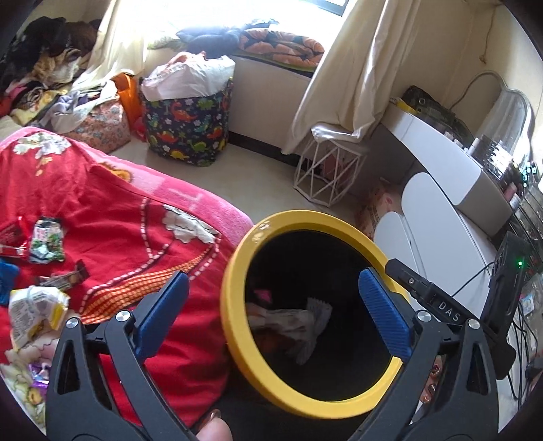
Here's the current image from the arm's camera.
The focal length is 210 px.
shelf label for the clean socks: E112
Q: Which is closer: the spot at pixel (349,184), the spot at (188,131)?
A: The spot at (188,131) is in front.
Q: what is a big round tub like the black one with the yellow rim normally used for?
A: holding laundry or other loose items
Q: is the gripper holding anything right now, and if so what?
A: nothing that i can see
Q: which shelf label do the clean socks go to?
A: the clean socks go to E112.
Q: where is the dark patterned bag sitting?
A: it's on the floor by the wall under the window.
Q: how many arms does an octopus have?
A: an octopus has eight arms.
